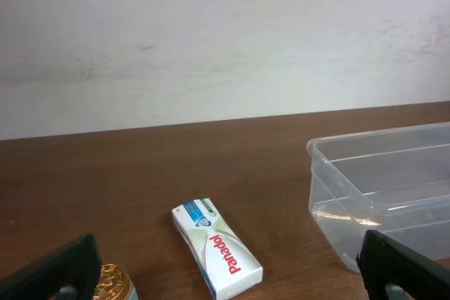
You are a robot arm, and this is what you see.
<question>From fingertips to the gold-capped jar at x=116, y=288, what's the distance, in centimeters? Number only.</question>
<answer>16.4</answer>
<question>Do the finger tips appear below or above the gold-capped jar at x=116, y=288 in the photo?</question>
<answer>above</answer>
